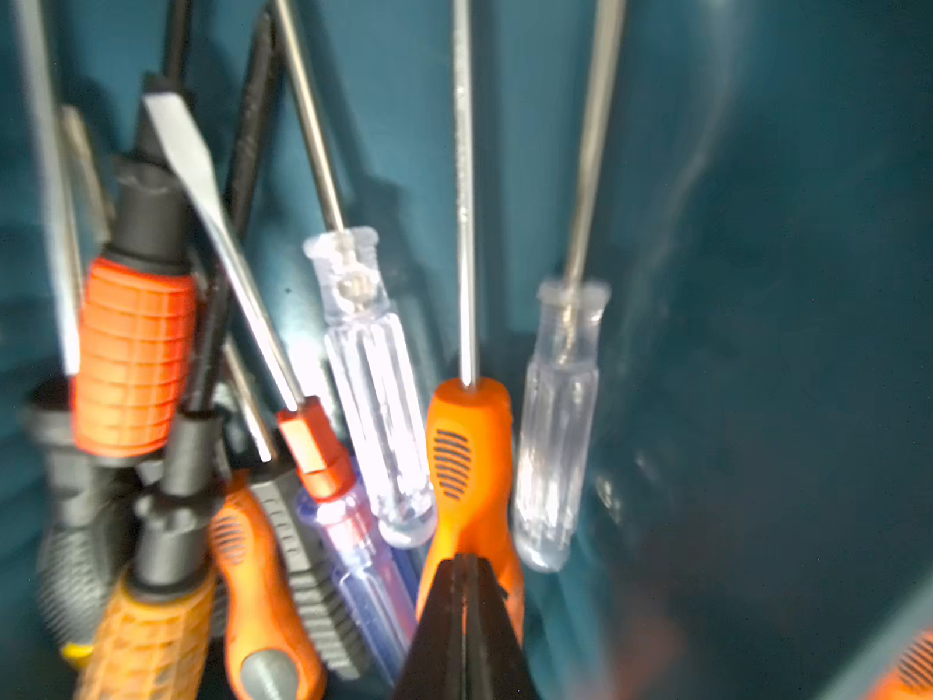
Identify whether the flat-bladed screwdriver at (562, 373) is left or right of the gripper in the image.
right
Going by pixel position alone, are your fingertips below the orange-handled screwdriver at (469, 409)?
yes
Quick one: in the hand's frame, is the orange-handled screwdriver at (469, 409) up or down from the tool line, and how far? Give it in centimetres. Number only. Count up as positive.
4.1
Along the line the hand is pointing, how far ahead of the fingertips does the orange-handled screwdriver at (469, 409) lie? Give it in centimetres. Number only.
0.6
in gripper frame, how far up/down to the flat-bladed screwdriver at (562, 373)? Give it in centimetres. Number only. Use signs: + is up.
4.7
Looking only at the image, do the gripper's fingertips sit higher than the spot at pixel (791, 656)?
yes
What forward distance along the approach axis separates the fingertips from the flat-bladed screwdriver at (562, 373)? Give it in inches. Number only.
0.4
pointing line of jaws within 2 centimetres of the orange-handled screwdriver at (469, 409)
no
